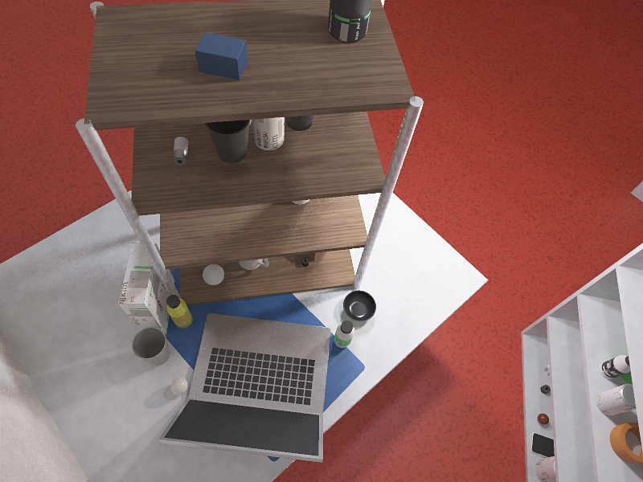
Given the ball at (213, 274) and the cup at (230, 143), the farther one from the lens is the ball.
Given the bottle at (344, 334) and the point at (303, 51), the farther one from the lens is the bottle at (344, 334).
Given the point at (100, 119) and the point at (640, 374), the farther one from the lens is the point at (640, 374).
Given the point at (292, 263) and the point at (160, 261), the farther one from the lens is the point at (292, 263).
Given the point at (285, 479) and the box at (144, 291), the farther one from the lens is the point at (285, 479).
